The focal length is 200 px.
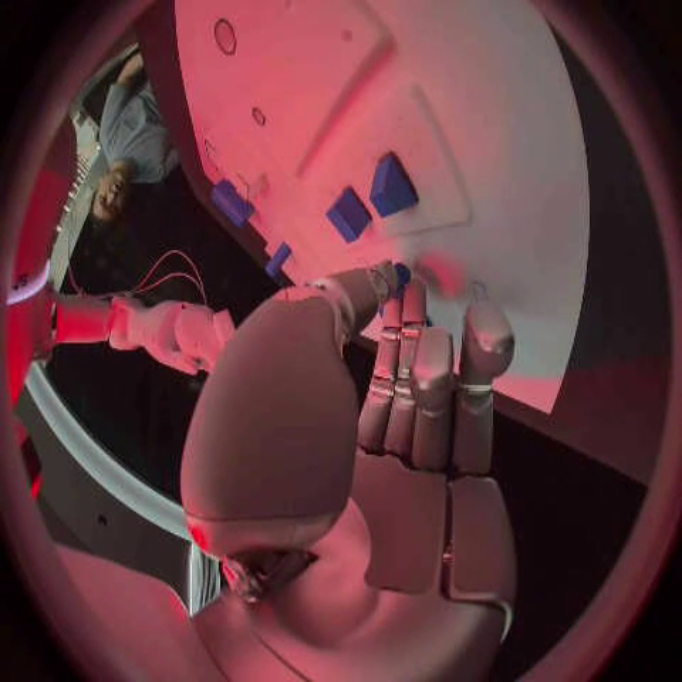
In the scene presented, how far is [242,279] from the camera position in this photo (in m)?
0.593

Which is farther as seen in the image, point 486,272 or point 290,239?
point 290,239

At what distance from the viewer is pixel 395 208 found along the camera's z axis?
7.4 cm

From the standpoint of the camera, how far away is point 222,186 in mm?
197

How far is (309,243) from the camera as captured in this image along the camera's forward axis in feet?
0.676

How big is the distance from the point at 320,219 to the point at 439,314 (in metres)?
0.122

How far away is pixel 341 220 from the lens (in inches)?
4.02

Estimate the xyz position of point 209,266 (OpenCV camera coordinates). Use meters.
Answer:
(-0.445, -0.196, 0.528)

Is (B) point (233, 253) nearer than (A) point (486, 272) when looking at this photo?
No

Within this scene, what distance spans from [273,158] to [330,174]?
0.058 m

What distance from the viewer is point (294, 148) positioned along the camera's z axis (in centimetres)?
9.9

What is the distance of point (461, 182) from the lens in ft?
0.211

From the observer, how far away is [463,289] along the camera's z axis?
0.110 metres

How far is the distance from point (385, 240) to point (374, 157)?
0.056 m

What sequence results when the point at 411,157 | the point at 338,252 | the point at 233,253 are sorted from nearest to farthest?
1. the point at 411,157
2. the point at 338,252
3. the point at 233,253

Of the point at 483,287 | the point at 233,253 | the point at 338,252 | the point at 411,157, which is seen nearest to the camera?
the point at 411,157

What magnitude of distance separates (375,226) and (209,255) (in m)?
0.639

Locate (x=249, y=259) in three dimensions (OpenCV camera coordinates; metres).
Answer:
(-0.323, -0.221, 0.588)

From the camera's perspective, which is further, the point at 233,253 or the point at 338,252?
the point at 233,253

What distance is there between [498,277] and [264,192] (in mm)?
223

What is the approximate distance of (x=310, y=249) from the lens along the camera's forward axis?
0.215m

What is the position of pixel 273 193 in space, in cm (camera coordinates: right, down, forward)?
(-7.4, -12.3, 17.2)

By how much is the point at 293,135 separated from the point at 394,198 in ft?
0.250
